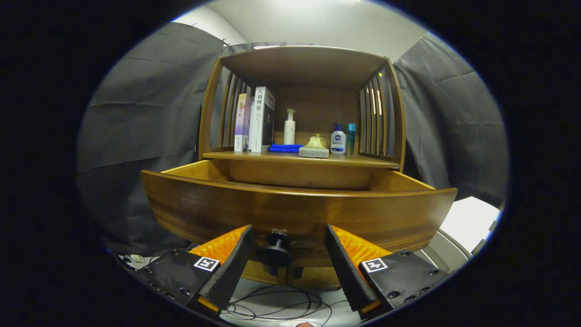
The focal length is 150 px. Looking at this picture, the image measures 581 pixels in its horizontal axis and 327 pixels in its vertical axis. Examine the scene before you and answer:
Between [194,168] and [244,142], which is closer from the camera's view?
[194,168]

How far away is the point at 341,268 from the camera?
0.083 metres

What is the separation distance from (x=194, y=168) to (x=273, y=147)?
0.946 ft

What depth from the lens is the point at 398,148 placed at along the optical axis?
1.019 ft

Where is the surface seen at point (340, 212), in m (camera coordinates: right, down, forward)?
(0.048, 0.051, 0.143)

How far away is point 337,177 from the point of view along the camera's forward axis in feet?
1.515

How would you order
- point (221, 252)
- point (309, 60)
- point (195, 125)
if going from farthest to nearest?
point (195, 125)
point (309, 60)
point (221, 252)

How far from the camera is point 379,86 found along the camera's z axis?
1.215ft

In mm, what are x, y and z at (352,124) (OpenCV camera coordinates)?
(231, -205, 530)

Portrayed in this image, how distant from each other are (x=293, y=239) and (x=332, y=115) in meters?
0.647

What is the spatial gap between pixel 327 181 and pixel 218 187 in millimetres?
374

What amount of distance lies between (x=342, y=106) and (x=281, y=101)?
297 mm

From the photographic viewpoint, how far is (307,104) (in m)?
0.644

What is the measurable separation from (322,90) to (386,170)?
542 mm

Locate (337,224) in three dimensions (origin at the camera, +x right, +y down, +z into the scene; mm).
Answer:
(46, 67, 146)

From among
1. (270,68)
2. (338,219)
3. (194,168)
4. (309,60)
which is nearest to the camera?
(338,219)

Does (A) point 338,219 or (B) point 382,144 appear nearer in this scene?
(A) point 338,219

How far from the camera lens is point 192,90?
28.29 inches

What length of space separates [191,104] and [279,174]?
34.54 inches

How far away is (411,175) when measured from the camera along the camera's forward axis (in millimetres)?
824

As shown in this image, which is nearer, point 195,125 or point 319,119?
point 319,119

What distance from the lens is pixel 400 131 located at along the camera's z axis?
0.969 ft

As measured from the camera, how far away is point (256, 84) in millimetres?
593
